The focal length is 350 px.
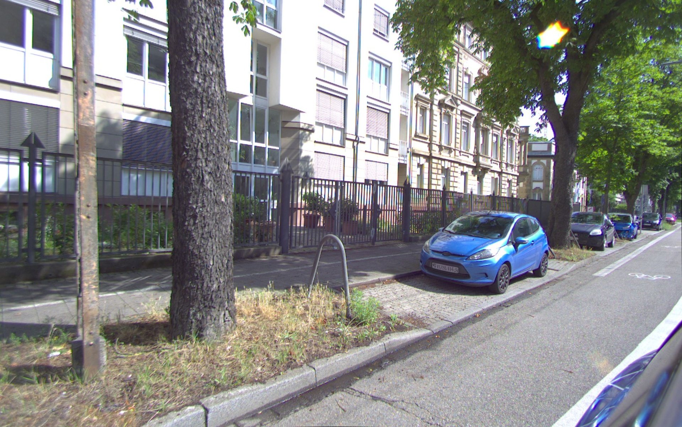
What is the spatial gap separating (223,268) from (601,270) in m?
9.52

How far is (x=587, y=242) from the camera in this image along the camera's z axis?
45.2ft

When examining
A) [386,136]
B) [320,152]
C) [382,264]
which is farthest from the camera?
[386,136]

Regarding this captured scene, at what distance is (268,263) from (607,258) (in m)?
11.1

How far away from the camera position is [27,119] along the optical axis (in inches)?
393

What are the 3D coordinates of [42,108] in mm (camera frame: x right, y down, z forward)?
(-8508, -2812, 10221)

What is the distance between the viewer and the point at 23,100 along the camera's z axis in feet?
32.4

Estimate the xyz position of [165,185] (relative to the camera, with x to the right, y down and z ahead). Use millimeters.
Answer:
(-6107, -825, 12615)

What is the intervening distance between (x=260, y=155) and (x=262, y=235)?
35.7 feet

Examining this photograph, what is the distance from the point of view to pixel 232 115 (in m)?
3.54

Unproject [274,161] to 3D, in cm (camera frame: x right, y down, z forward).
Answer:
(-293, -220, 1660)

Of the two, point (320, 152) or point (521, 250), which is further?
point (320, 152)

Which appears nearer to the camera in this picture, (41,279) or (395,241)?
(41,279)

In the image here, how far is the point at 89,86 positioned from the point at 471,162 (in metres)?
29.1

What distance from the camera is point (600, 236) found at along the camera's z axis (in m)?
13.6

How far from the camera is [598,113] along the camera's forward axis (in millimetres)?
16970

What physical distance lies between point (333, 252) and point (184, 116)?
6.75 m

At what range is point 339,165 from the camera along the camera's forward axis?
18.5 meters

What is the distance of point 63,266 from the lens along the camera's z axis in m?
5.85

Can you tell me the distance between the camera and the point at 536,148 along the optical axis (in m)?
44.4

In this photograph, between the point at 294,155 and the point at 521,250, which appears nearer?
the point at 521,250

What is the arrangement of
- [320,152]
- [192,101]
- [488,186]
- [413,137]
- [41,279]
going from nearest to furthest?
[192,101]
[41,279]
[320,152]
[413,137]
[488,186]

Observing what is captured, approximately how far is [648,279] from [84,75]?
10.8 meters
